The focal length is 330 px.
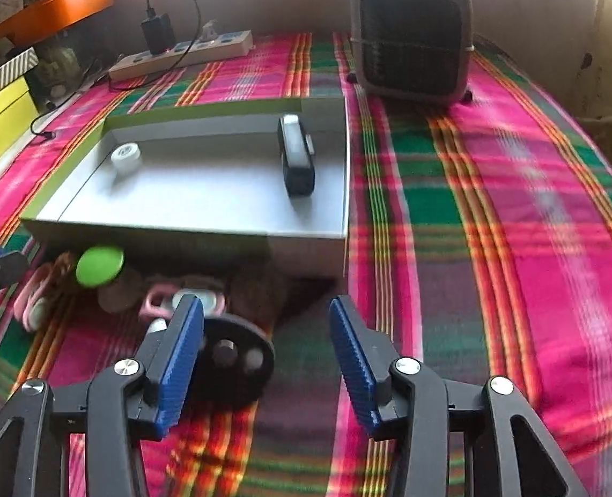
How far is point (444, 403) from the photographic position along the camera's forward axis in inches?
2.69

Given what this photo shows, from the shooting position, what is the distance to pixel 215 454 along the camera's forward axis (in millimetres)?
125

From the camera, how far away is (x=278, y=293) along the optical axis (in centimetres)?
16.2

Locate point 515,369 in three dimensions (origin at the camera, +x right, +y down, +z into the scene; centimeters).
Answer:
(11.0, 6.3, 13.8)

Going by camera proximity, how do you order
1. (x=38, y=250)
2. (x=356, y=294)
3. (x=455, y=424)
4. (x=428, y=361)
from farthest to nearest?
(x=38, y=250), (x=356, y=294), (x=428, y=361), (x=455, y=424)

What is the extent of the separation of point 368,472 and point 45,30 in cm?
74.4

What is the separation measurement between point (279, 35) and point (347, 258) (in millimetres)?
501

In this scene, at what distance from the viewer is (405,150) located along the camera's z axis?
0.251 meters

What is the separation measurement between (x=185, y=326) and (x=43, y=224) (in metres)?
0.177

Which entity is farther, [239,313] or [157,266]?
[157,266]

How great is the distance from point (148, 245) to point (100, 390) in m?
0.129

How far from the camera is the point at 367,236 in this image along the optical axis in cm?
20.1

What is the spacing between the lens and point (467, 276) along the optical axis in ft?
0.578

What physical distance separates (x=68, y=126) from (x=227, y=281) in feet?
1.306

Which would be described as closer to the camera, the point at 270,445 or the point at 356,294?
the point at 270,445

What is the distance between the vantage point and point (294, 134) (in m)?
0.224

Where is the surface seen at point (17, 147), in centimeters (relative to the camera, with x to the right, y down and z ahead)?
(-45.5, -15.3, 36.0)

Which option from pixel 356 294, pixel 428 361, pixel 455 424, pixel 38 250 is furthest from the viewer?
pixel 38 250

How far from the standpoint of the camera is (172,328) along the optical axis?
0.309 ft

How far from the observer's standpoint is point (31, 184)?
27.9cm

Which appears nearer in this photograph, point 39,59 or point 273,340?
point 273,340

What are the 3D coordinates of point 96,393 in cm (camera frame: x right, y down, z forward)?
(-4.8, 3.6, 6.2)

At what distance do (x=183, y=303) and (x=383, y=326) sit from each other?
101 millimetres
